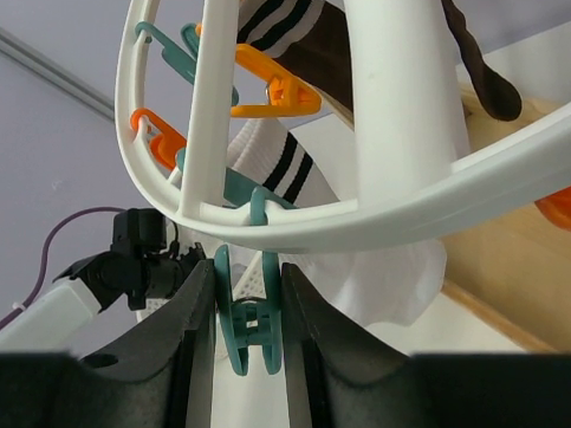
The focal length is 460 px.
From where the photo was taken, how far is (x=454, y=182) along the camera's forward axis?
93 millimetres

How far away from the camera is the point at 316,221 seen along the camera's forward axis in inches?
4.34

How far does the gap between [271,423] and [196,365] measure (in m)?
0.59

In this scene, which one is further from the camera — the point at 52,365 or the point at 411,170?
the point at 411,170

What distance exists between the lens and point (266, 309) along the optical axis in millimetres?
142

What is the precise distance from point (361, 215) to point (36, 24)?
33.17 inches

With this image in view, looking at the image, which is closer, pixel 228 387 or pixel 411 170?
pixel 411 170

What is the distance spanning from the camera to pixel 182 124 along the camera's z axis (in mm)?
957

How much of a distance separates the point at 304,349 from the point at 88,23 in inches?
31.33

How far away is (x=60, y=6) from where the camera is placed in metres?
0.70

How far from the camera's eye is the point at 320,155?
79.7 centimetres

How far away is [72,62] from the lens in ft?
2.70

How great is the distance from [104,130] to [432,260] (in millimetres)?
741

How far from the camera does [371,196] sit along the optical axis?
0.10m

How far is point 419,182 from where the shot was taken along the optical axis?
9.7cm

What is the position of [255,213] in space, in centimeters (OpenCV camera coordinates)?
(-0.8, 0.0, 12.6)

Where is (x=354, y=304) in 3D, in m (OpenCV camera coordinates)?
(0.051, 0.067, 0.348)

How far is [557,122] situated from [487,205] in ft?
0.07

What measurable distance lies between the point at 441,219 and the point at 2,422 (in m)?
0.09

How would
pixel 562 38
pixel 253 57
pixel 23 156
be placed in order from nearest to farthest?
pixel 253 57 → pixel 562 38 → pixel 23 156

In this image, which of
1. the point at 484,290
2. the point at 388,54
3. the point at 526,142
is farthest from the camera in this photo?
the point at 484,290

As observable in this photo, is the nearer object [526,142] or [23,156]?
[526,142]

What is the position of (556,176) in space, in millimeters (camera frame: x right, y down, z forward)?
(52, -7, 92)
